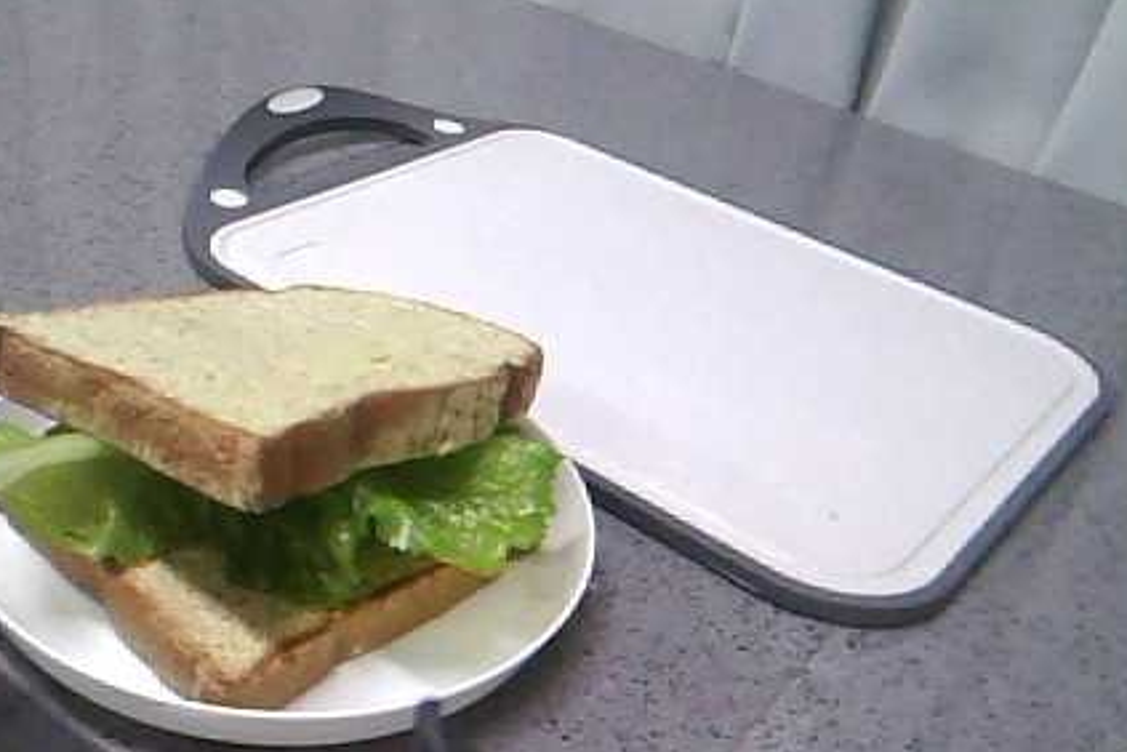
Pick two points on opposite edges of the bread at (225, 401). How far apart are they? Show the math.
Actual span ≈ 13.8 cm
Opposite edges: (34, 407), (534, 392)
Apparent span = √((534 - 34)² + (407 - 392)²) = 500 px
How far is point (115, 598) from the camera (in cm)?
33.8
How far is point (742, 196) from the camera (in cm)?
65.1
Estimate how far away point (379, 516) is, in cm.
31.8
